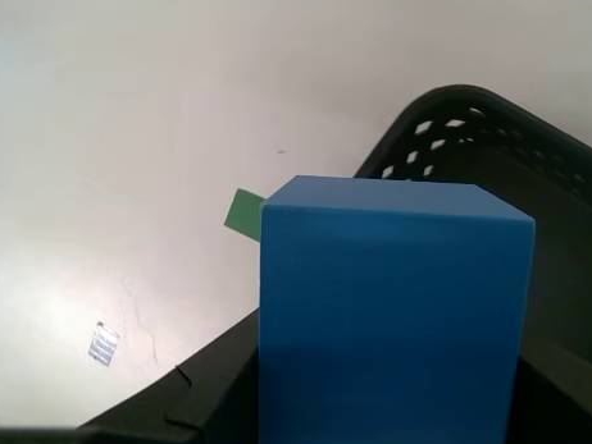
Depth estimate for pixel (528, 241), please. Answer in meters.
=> 0.069 metres
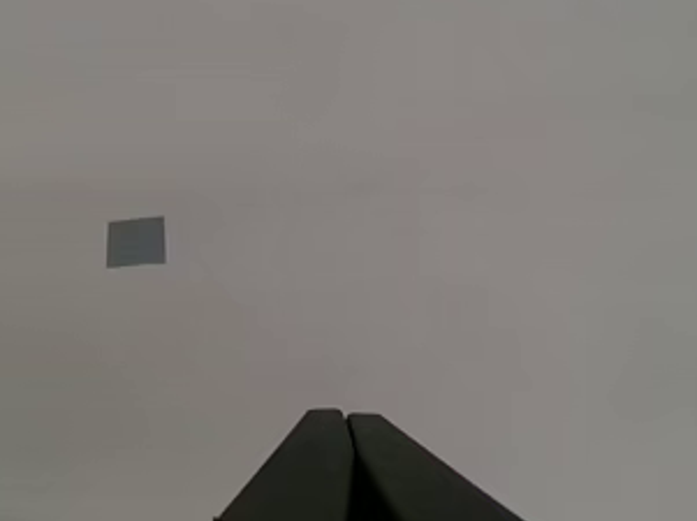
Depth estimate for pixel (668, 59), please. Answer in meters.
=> 0.432 metres
